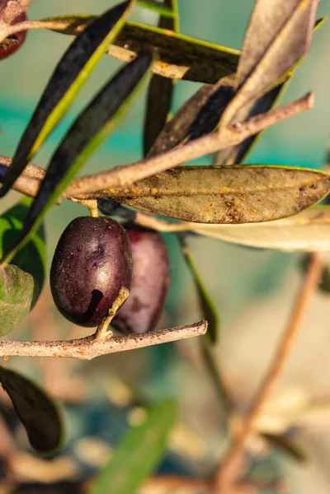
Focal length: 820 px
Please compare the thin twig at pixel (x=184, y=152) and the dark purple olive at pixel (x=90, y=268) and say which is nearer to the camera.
the thin twig
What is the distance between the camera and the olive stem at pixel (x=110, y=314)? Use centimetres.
14.5 centimetres
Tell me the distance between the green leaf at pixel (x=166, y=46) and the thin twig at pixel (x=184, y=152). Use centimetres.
3.1 centimetres
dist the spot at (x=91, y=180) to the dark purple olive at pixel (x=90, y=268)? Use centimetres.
2.5 centimetres
